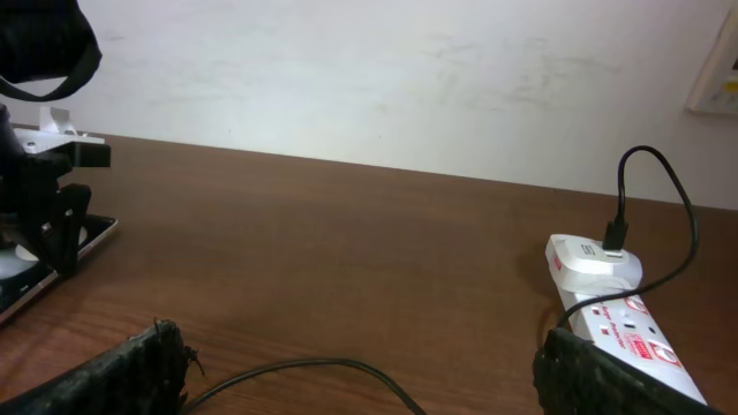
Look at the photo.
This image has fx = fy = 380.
> my fingertips and the phone at [27, 276], less than 80cm apart? Reply YES or NO.
YES
